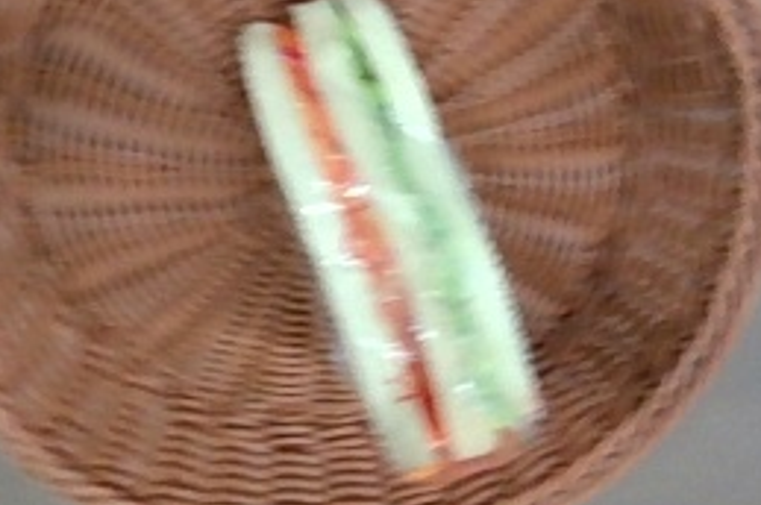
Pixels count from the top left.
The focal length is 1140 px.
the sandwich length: 14.9 cm
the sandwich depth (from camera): 34.0 cm
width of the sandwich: 5.0 cm
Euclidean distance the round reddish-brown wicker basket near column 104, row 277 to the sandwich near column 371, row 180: 12.6 cm
